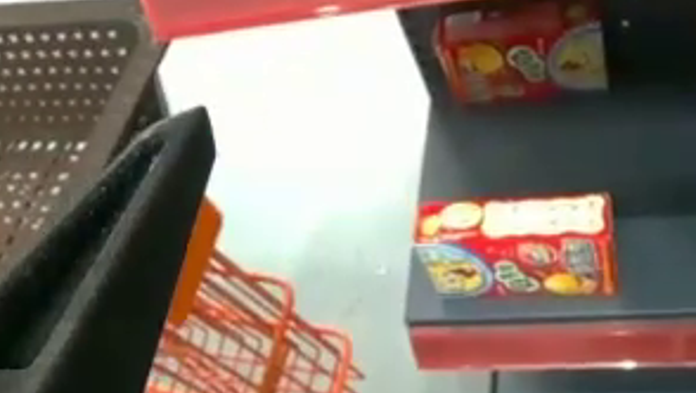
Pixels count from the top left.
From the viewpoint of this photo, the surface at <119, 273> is 9.8cm away.
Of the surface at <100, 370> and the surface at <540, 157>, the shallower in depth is the surface at <100, 370>.
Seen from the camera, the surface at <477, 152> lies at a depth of 72.3cm.
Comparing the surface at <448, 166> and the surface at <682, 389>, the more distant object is the surface at <682, 389>.
